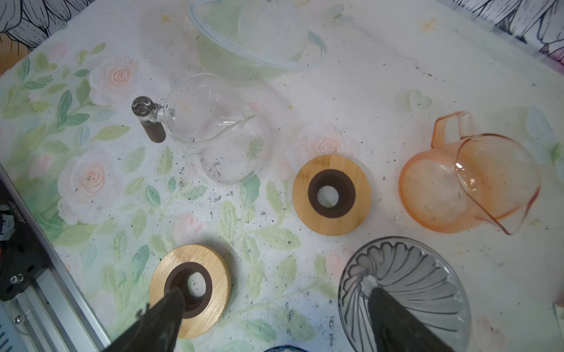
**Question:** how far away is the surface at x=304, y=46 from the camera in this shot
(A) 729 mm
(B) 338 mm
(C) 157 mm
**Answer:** (B)

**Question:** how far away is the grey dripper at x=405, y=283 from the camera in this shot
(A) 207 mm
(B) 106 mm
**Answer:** (A)

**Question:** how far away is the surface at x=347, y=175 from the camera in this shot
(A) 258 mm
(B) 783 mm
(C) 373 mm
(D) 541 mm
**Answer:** (A)

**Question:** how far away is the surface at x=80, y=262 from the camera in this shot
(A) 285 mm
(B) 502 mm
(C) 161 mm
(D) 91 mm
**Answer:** (A)

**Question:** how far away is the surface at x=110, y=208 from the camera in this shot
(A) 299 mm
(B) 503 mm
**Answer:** (A)

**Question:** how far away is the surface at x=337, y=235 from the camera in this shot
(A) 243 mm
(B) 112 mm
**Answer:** (A)

